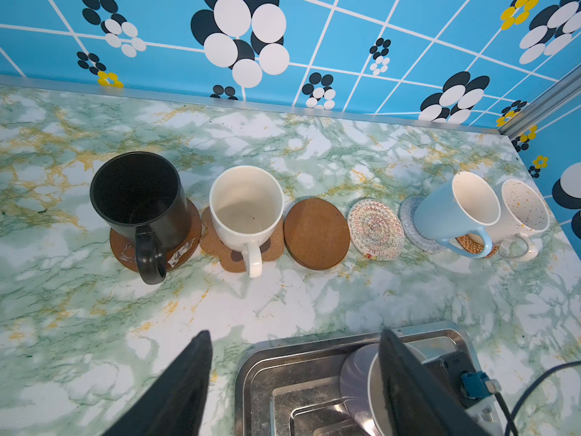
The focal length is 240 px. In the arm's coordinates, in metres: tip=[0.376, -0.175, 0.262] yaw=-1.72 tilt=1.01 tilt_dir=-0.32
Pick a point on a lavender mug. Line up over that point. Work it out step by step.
Lavender mug: at (358, 377)
Spot straight below the gripper: (238, 349)
Error right in the image ≈ 0.129 m
Error up in the image ≈ -0.026 m
Image right, in the arm's axes = (cos(yaw), sin(yaw)) = (cos(-1.72), sin(-1.72)) = (-0.149, -0.989)
Image up, in the arm's axes = (-sin(yaw), cos(yaw)) = (0.989, -0.149)
Move = error right · image right + error up · image up = 0.129 · (-0.149, -0.989) + (-0.026) · (0.989, -0.149) = (-0.045, -0.124) m
New position = tip + move = (0.376, -0.175) + (-0.045, -0.124) = (0.331, -0.299) m
Length of the move = √((-0.045)² + (-0.124)²) = 0.132 m
Lined up to begin with (within 0.02 m)? 0.132 ≥ 0.02, so no
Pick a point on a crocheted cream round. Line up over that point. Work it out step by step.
Crocheted cream round: at (376, 230)
Spot straight below the gripper: (238, 349)
Error right in the image ≈ 0.212 m
Error up in the image ≈ 0.167 m
Image right, in the arm's axes = (cos(yaw), sin(yaw)) = (cos(-1.72), sin(-1.72)) = (-0.149, -0.989)
Image up, in the arm's axes = (-sin(yaw), cos(yaw)) = (0.989, -0.149)
Move = error right · image right + error up · image up = 0.212 · (-0.149, -0.989) + 0.167 · (0.989, -0.149) = (0.134, -0.235) m
New position = tip + move = (0.376, -0.175) + (0.134, -0.235) = (0.510, -0.410) m
Length of the move = √(0.134² + (-0.235)²) = 0.271 m
Lined up to begin with (within 0.02 m)? 0.271 ≥ 0.02, so no
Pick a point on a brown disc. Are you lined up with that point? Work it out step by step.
Brown disc: at (316, 233)
Spot straight below the gripper: (238, 349)
Error right in the image ≈ 0.104 m
Error up in the image ≈ 0.150 m
Image right, in the arm's axes = (cos(yaw), sin(yaw)) = (cos(-1.72), sin(-1.72)) = (-0.149, -0.989)
Image up, in the arm's axes = (-sin(yaw), cos(yaw)) = (0.989, -0.149)
Move = error right · image right + error up · image up = 0.104 · (-0.149, -0.989) + 0.150 · (0.989, -0.149) = (0.133, -0.125) m
New position = tip + move = (0.376, -0.175) + (0.133, -0.125) = (0.509, -0.300) m
Length of the move = √(0.133² + (-0.125)²) = 0.183 m
Lined up (within 0.02 m)? 0.183 ≥ 0.02, so no
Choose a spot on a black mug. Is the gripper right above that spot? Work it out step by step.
Black mug: at (136, 196)
Spot straight below the gripper: (238, 349)
Error right in the image ≈ -0.149 m
Error up in the image ≈ 0.158 m
Image right, in the arm's axes = (cos(yaw), sin(yaw)) = (cos(-1.72), sin(-1.72)) = (-0.149, -0.989)
Image up, in the arm's axes = (-sin(yaw), cos(yaw)) = (0.989, -0.149)
Move = error right · image right + error up · image up = -0.149 · (-0.149, -0.989) + 0.158 · (0.989, -0.149) = (0.178, 0.124) m
New position = tip + move = (0.376, -0.175) + (0.178, 0.124) = (0.554, -0.051) m
Length of the move = √(0.178² + 0.124²) = 0.217 m
Lined up (within 0.02 m)? 0.217 ≥ 0.02, so no
